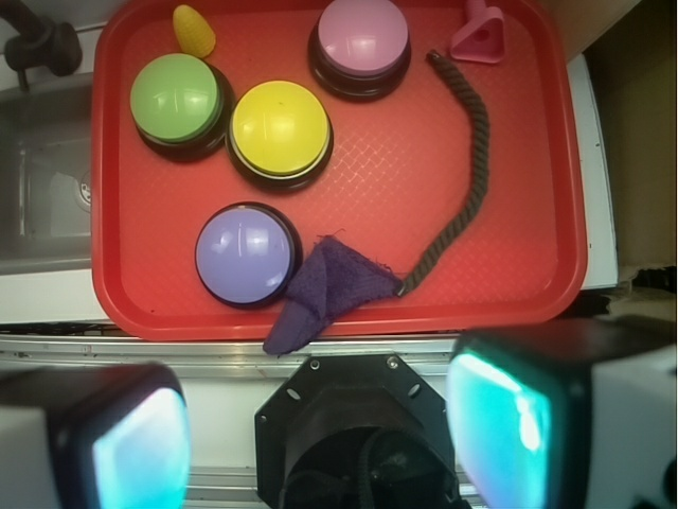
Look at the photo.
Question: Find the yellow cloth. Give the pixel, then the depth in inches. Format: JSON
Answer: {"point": null, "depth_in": null}

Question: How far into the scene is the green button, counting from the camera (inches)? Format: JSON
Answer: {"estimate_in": 10.1}

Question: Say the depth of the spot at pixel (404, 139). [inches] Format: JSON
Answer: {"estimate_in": 11.7}

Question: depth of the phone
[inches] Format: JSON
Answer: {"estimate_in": null}

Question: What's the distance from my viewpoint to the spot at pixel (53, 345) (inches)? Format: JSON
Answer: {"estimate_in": 11.0}

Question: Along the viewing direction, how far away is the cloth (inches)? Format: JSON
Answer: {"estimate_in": 10.7}

